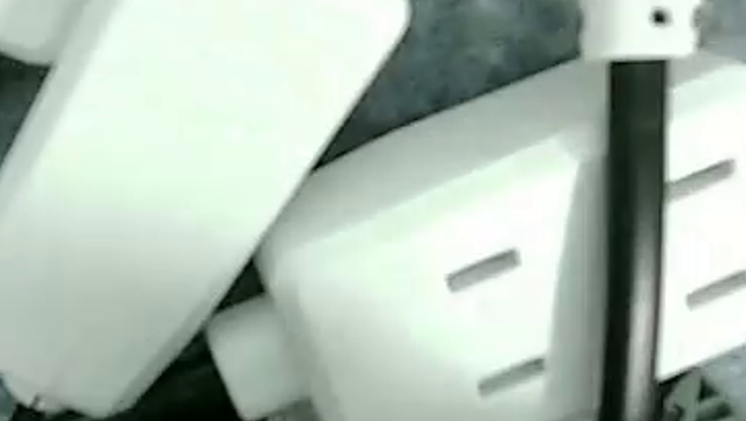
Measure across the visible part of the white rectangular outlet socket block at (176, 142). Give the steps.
True size ≈ 2.3 cm
Opposite edges: (58, 67), (280, 208)
Size in pixels = sqrt((280 - 58)^2 + (208 - 67)^2) = 263 px
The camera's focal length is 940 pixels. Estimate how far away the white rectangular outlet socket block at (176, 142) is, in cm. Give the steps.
Depth = focal length * true size / size in pixels = 940 * 2.3 / 263 = 8.2 cm
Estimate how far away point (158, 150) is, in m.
0.083
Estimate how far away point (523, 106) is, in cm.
9.7
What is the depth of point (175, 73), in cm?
8.0
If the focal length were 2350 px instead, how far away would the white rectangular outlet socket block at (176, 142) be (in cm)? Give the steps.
Depth = focal length * true size / size in pixels = 2350 * 2.3 / 263 = 20.6 cm
